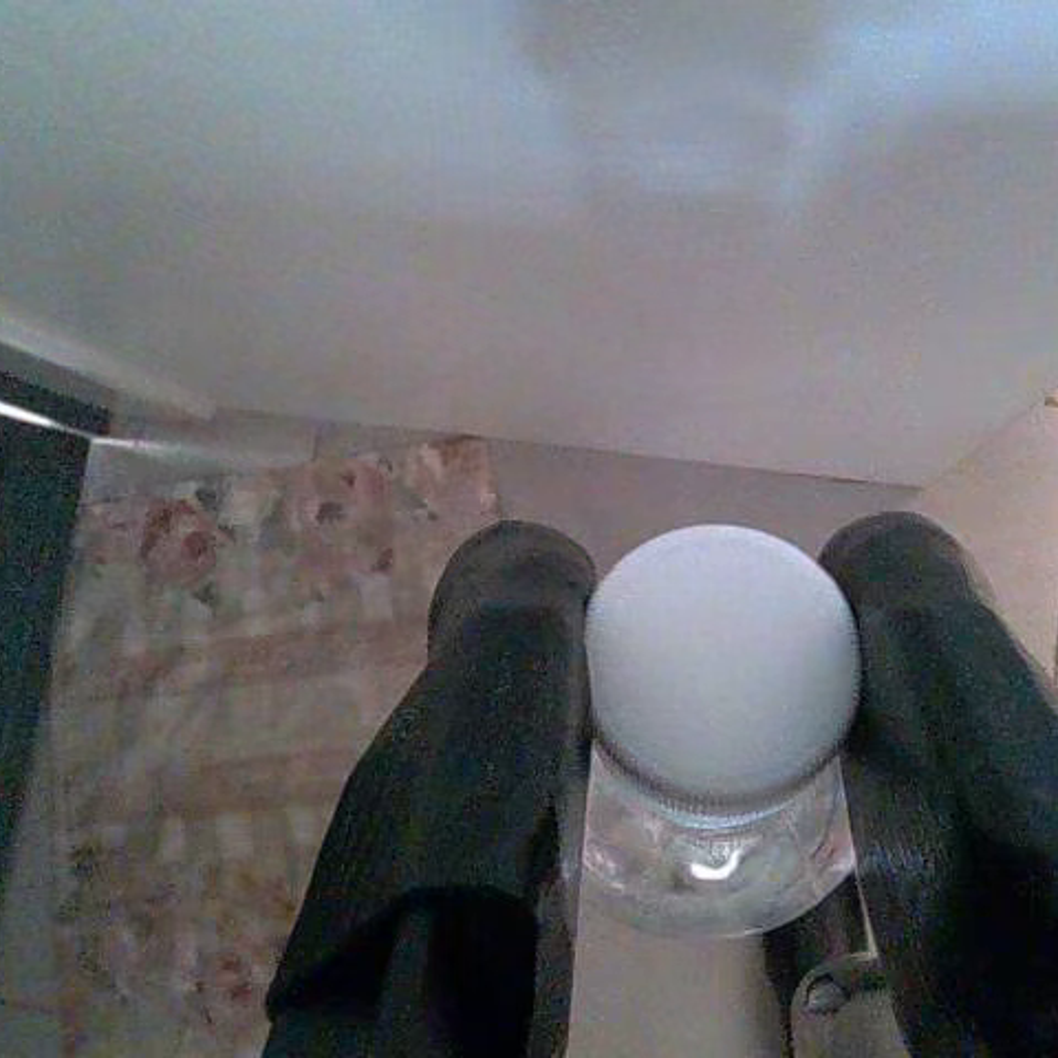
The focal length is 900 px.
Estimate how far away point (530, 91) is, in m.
0.198
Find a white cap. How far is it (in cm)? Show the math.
Pixel: (719, 633)
Endpoints: (722, 527), (722, 801)
Size in pixels = 801 - 527 = 274 px
Physical size ~ 2.6 cm
Depth = focal length * physical size / size in pixels = 900 * 2.6 / 274 = 8.5 cm
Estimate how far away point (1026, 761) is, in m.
0.060
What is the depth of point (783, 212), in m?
0.240
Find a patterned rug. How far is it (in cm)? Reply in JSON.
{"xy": [245, 611], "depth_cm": 67.7}
